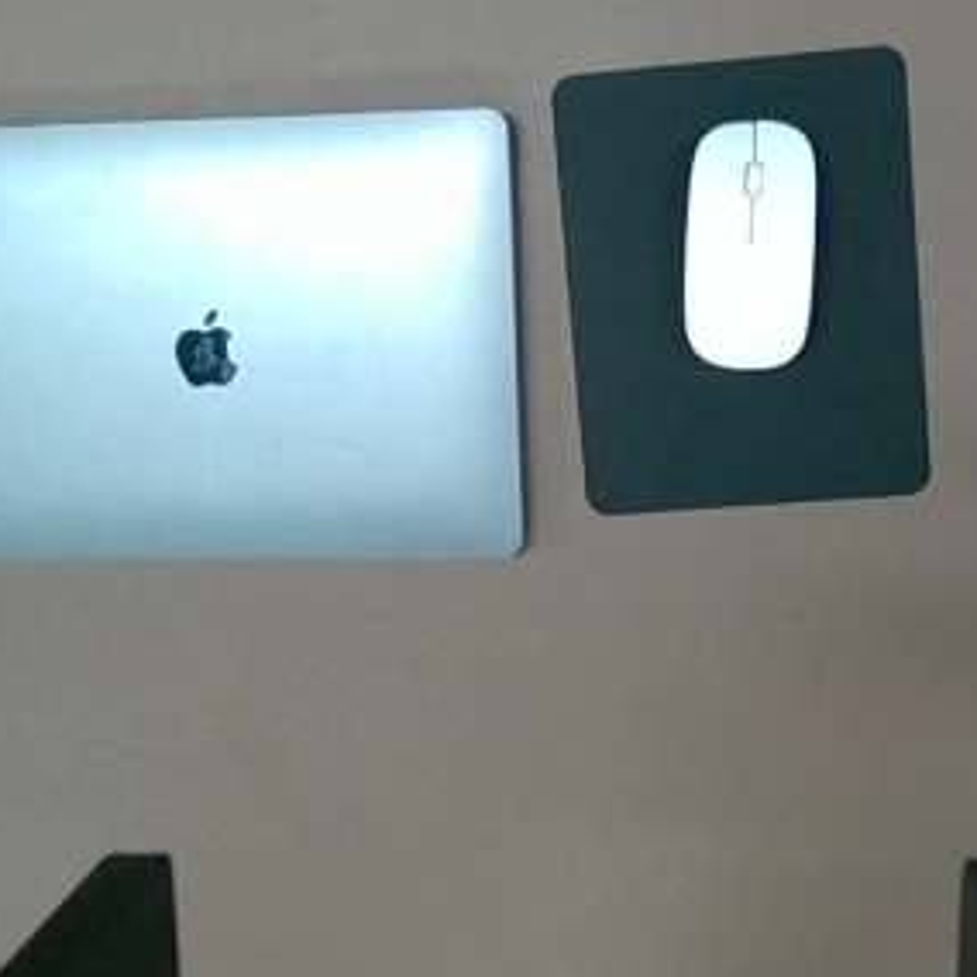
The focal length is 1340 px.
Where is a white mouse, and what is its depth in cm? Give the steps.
Position in the image: (751, 201)
Endpoints: (751, 122), (751, 369)
Size in pixels = 369 - 122 = 247 px
Real size ≈ 11.3 cm
Distance from the camera = focal length × real size / size in pixels = 1340 × 11.3 / 247 = 61.3 cm
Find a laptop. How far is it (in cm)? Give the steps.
Position in the image: (221, 338)
Endpoints: (199, 121), (214, 558)
Size in pixels = √((214 - 199)² + (558 - 121)²) = 437 px
Real size ≈ 21.1 cm
Distance from the camera = focal length × real size / size in pixels = 1340 × 21.1 / 437 = 64.7 cm
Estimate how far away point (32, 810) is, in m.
0.685
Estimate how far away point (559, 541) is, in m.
0.649
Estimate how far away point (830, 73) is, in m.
0.613
